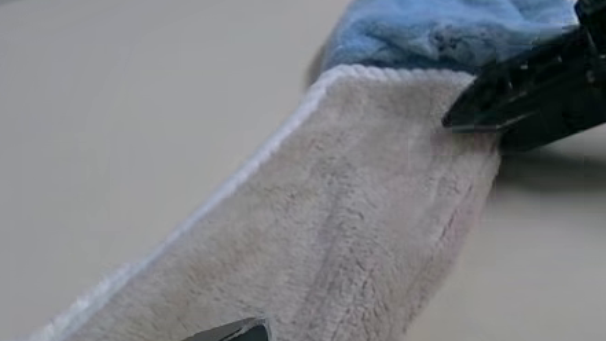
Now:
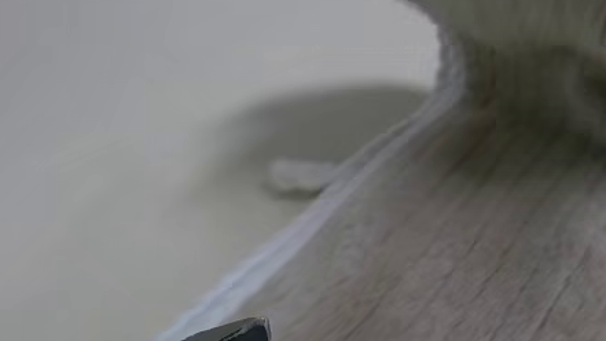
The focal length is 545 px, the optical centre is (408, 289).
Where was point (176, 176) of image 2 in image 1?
out of view
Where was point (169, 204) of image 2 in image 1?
out of view
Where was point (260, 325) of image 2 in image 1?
on the gripper
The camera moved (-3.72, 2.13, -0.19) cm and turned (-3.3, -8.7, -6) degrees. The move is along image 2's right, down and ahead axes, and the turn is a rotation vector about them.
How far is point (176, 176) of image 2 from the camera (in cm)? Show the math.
Same point in image 1: out of view, so can't triangulate
Depth by eye ≈ 21.4 cm
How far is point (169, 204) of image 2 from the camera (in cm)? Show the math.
Same point in image 1: out of view, so can't triangulate
Depth by eye ≈ 20.2 cm
